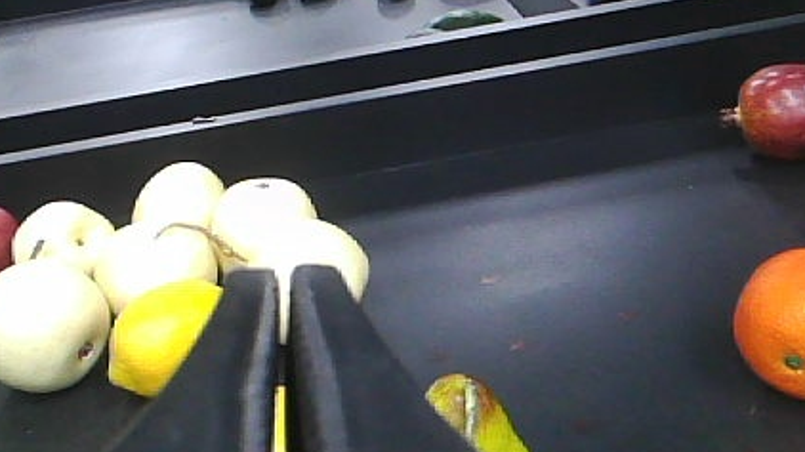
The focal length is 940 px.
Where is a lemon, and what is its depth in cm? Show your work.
Pixel: (155, 330)
Edge pixels: (123, 387), (184, 281)
Size in the image = √((184 − 123)² + (387 − 281)²) = 122 px
Real size ≈ 7.3 cm
Distance = focal length × real size / size in the image = 940 × 7.3 / 122 = 56.2 cm
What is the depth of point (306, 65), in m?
0.938
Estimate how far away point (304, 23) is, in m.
1.325
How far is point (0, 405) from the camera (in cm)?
61.9
